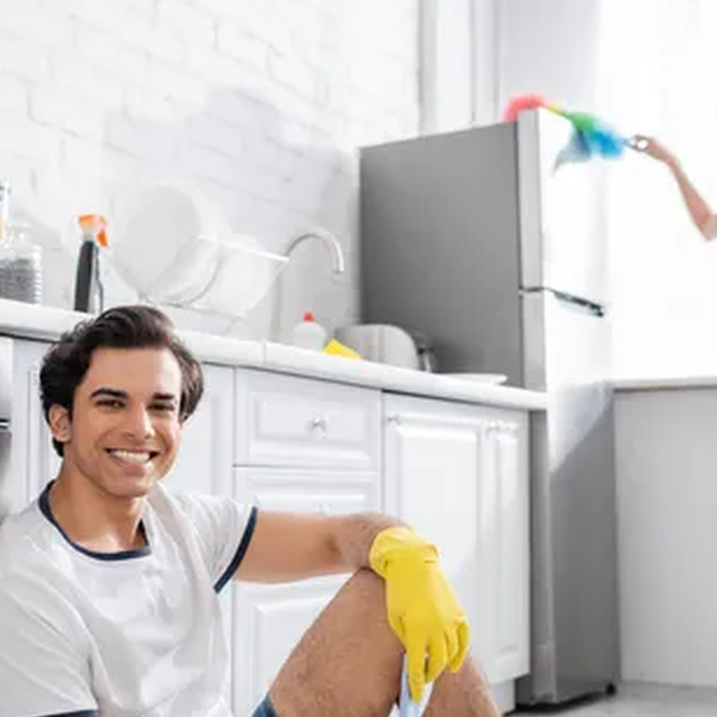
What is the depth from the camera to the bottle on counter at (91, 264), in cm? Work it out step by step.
Opposite edges: (93, 213), (88, 313)
Real size across the line of sight ≈ 18.5 cm
Size in pixels = √((93 - 88)² + (313 - 213)²) = 100 px
Focal length ≈ 1290 px
Distance = focal length × real size / size in pixels = 1290 × 18.5 / 100 = 238.7 cm
